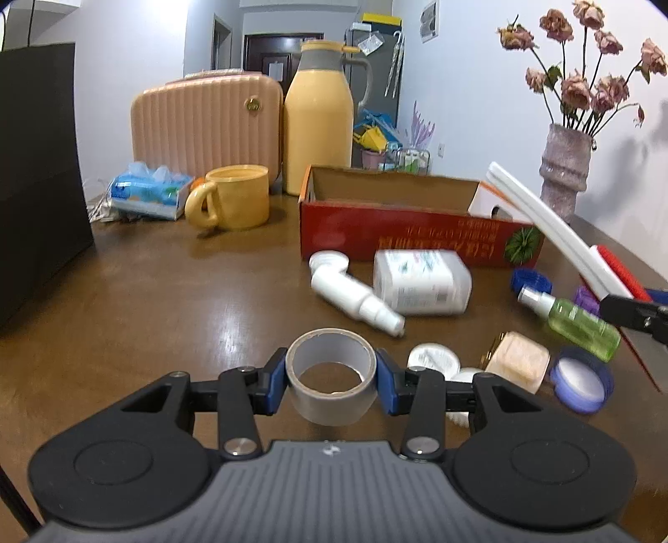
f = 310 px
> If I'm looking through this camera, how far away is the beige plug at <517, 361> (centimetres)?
I'd estimate 18.6 centimetres.
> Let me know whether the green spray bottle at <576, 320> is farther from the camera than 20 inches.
nope
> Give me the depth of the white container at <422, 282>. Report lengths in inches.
It's roughly 10.3 inches from the lens.
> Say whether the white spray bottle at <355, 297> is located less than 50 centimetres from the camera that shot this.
yep
